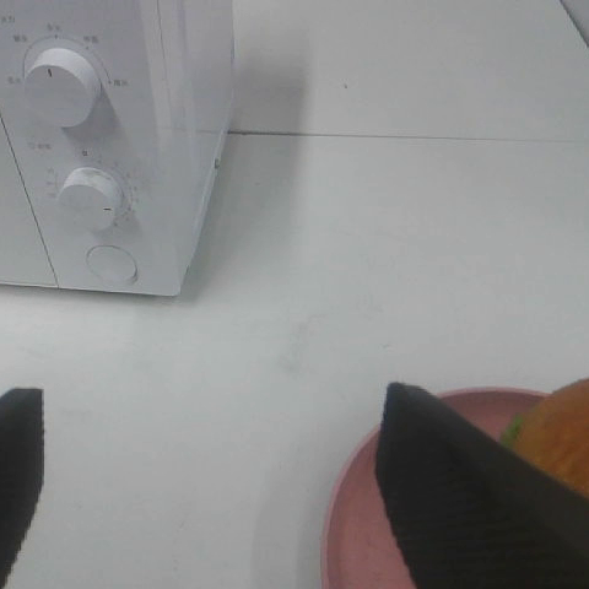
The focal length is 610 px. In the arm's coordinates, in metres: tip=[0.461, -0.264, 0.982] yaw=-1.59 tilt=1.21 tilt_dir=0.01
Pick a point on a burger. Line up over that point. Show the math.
Burger: pixel (569, 432)
Where the gripper would land: below the image
Offset right in the image: about 0.151 m
Offset up in the image: about 0.085 m
Image right, in the arm's axes = (cos(yaw), sin(yaw)) = (cos(-1.59), sin(-1.59)) = (-0.019, -1.000)
Image up, in the arm's axes = (-sin(yaw), cos(yaw)) = (1.000, -0.019)
Move = offset right * image right + offset up * image up = 0.151 * (-0.019, -1.000) + 0.085 * (1.000, -0.019) = (0.082, -0.153) m
New position = tip + move = (0.461, -0.264) + (0.082, -0.153) = (0.543, -0.417) m
Distance to move = sqrt(0.082^2 + (-0.153)^2) = 0.174 m
Lined up to begin with (within 0.02 m)? 0.174 >= 0.02, so no
